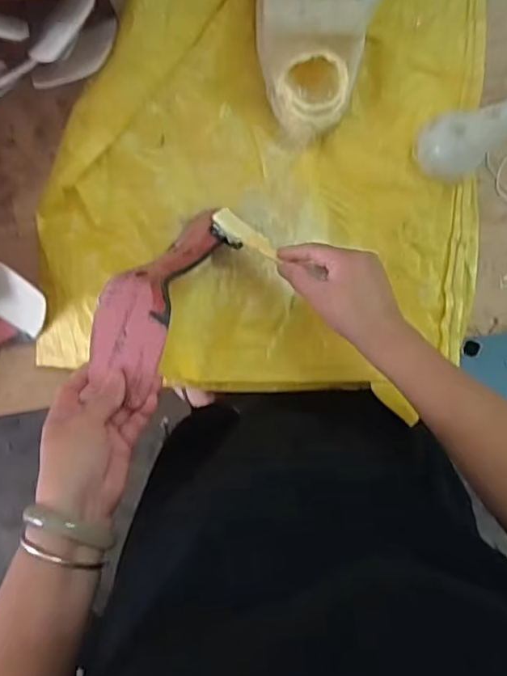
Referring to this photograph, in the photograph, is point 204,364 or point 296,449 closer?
point 296,449

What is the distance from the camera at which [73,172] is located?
54.3cm

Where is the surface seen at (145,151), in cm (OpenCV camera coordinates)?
(-11.3, -19.7, 55.2)

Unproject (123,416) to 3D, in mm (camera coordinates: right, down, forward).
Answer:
(-112, 67, 465)

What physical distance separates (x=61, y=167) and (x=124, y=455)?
0.986ft

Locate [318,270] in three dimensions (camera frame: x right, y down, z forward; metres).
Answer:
(0.061, -0.064, 0.489)

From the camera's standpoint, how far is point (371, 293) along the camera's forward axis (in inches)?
17.73

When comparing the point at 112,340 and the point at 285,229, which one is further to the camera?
the point at 285,229

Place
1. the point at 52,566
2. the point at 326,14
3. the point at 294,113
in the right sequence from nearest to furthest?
1. the point at 52,566
2. the point at 326,14
3. the point at 294,113

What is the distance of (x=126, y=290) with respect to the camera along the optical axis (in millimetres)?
482

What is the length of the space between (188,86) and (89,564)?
1.478 ft

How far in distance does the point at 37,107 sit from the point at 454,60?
17.59 inches

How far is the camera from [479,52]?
1.750 feet

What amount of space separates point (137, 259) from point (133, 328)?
0.377 feet

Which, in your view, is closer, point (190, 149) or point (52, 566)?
point (52, 566)

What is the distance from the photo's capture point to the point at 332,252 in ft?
1.548

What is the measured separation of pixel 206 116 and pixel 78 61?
0.142 meters

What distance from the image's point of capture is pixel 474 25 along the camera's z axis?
530mm

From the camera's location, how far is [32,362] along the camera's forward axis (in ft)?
2.004

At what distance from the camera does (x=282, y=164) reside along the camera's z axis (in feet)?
1.865

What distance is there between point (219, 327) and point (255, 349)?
0.152 feet

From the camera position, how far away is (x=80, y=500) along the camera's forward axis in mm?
399

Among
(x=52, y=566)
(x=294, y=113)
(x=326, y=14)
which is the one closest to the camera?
(x=52, y=566)
